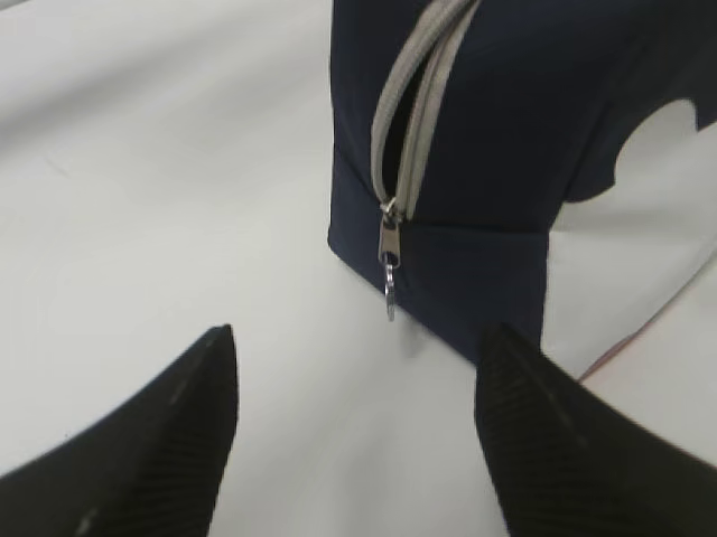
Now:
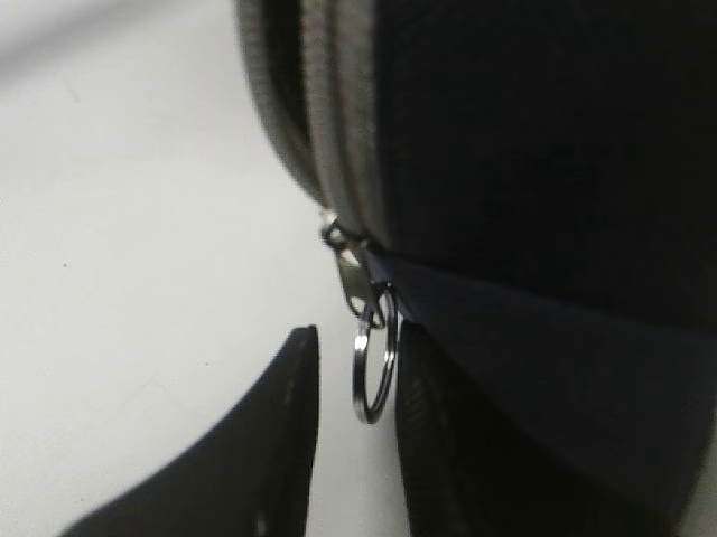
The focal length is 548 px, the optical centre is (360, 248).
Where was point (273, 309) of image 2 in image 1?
[282, 304]
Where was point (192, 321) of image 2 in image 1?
[222, 319]
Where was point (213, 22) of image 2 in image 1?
[167, 107]
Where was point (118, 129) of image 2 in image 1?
[109, 192]
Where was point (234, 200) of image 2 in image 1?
[229, 237]
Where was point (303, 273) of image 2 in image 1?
[296, 279]
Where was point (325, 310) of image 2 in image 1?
[319, 300]
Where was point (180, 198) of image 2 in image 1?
[184, 239]
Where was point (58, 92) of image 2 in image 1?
[38, 165]
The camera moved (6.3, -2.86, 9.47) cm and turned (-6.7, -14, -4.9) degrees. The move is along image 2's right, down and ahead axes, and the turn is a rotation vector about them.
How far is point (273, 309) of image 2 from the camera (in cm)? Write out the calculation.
Match in image 1: (282, 304)
Lens distortion: small
Without the rotation = (282, 304) rotated by (6.7, 14, 4.9) degrees = (415, 238)
Parallax in x = 415 - 273 = 142 px
Pixels from centre = 415 - 360 = 55 px
Depth = (focal length · move right - pixels from centre · move ahead) / parallax = (548 · 6.3 - 55 · 9.47) / 142 = (3452.4 - 520.85) / 142 = 2931.55 / 142 = 20.6 cm
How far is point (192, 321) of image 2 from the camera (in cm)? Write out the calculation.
Match in image 1: (222, 319)
Lens distortion: small
Without the rotation = (222, 319) rotated by (6.7, 14, 4.9) degrees = (357, 247)
Parallax in x = 357 - 192 = 165 px
Pixels from centre = 357 - 360 = -3 px
Depth = (focal length · move right - pixels from centre · move ahead) / parallax = (548 · 6.3 - (-3) · 9.47) / 165 = (3452.4 - (-28.41)) / 165 = 3480.81 / 165 = 21.1 cm
